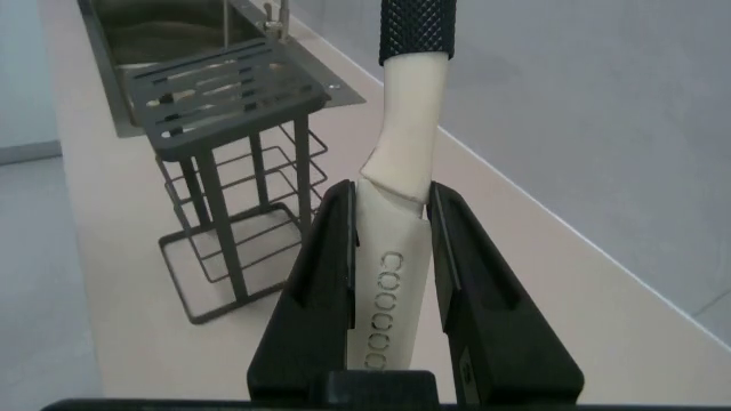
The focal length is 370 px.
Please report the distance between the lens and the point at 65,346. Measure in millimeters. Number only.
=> 1108
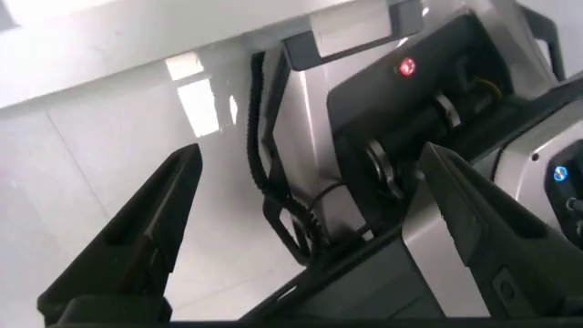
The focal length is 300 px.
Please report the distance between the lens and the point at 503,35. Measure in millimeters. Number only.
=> 364
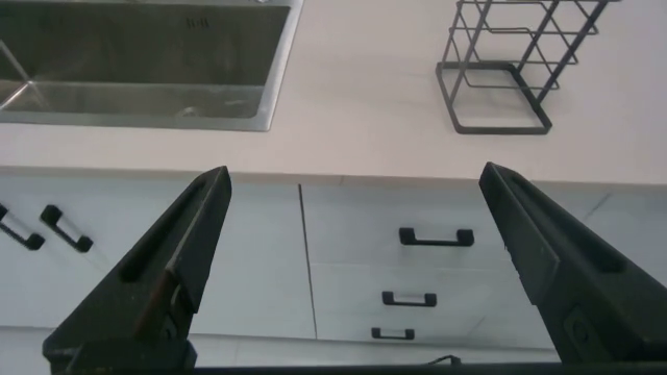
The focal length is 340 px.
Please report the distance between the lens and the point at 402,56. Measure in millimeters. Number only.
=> 535
